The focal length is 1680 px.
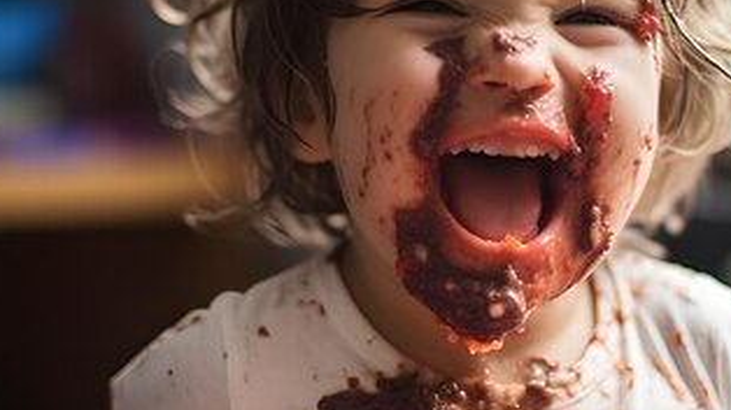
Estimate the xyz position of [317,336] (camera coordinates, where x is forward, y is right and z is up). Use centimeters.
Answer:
(61, -2, -5)

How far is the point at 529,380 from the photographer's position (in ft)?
1.99

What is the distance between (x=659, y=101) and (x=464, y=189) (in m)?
0.10

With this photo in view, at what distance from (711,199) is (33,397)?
63 centimetres

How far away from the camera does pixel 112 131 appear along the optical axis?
1.62 meters

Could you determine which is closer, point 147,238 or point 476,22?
point 476,22

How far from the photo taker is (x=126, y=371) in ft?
2.07

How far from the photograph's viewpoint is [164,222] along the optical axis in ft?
5.14

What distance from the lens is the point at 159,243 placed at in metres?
1.57

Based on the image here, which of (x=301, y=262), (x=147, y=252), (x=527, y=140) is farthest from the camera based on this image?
(x=147, y=252)

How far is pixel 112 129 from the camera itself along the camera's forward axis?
1622 mm

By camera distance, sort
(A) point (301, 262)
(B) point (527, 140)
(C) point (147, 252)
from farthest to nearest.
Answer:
1. (C) point (147, 252)
2. (A) point (301, 262)
3. (B) point (527, 140)

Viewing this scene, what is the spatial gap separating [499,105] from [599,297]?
0.14 meters

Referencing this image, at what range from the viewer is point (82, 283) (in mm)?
1602

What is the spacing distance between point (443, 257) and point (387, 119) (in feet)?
0.16

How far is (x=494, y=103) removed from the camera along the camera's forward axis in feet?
1.75

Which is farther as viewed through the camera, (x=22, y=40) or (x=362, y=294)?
(x=22, y=40)

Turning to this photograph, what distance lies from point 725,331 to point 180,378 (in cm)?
22

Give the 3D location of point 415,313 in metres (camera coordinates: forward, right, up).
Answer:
(0.61, 0.02, -0.04)

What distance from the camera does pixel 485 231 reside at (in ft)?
1.77

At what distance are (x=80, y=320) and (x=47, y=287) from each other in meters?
0.08

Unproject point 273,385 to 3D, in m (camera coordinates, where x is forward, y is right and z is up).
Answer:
(0.60, -0.03, -0.06)

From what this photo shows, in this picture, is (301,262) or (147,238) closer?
(301,262)
